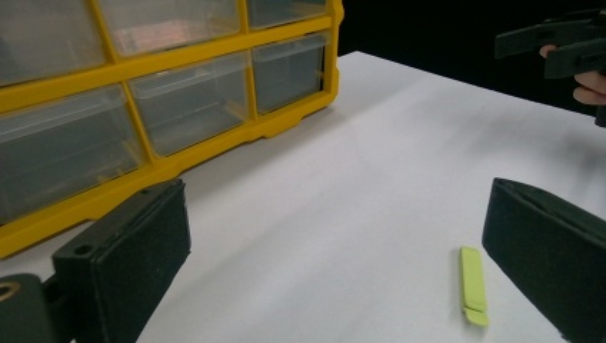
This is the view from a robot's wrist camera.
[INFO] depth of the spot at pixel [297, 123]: 40 cm
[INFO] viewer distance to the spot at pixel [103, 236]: 6 cm
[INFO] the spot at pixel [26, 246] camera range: 25 cm
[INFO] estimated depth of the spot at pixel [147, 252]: 7 cm
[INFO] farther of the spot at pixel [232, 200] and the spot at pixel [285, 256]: the spot at pixel [232, 200]
